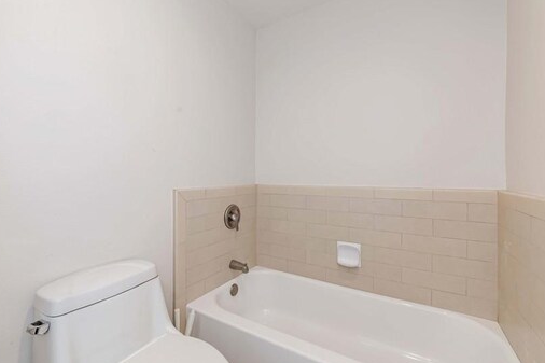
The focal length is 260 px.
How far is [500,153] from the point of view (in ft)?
4.54

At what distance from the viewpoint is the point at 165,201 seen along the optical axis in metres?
1.34

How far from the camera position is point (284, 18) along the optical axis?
1.93 m

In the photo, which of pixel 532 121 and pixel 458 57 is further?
pixel 458 57

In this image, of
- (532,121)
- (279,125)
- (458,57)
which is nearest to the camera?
(532,121)

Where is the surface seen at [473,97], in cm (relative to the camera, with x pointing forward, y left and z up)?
(142, -103, 44)

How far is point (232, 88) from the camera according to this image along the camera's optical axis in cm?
180

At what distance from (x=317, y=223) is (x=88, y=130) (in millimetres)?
1415

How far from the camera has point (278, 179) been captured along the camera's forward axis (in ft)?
6.58

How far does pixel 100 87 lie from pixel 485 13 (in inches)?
73.7

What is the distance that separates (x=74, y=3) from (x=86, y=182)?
0.69m

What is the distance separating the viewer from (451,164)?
1.48m

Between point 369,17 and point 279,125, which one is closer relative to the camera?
point 369,17

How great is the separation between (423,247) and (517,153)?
634 millimetres

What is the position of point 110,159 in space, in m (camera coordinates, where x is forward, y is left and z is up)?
(1.09, 0.70, 0.09)

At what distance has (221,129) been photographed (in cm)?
171

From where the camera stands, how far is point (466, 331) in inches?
55.0

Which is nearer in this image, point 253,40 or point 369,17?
point 369,17

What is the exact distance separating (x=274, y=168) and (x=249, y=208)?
1.17 ft

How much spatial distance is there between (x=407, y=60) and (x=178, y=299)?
1.85m

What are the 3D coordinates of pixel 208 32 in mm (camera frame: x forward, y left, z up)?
(1590, 405, 923)

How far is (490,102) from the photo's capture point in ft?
4.55

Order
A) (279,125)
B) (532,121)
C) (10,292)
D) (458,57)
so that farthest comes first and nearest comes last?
(279,125) > (458,57) > (532,121) > (10,292)
